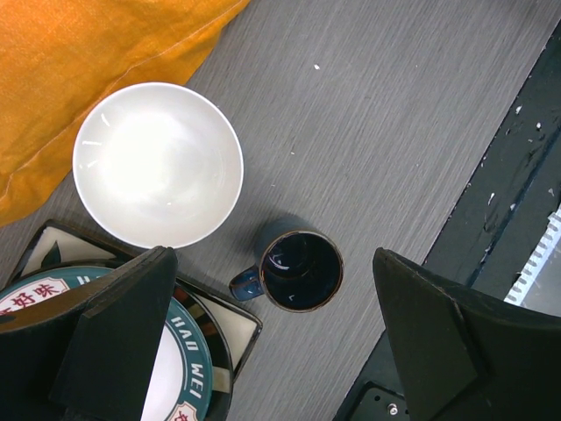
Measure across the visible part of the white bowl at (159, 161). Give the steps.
True size ≈ 11.7 cm
Opposite edges: (73, 167), (242, 162)
Size in pixels = sqrt((242 - 73)^2 + (167 - 162)^2) = 169 px
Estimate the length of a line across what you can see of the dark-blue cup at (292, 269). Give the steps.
True size ≈ 6.3 cm
Opposite edges: (274, 302), (316, 229)
Size in pixels = sqrt((316 - 274)^2 + (302 - 229)^2) = 84 px
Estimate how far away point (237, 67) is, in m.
0.303
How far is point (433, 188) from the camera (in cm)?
34.3
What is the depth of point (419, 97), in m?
0.329
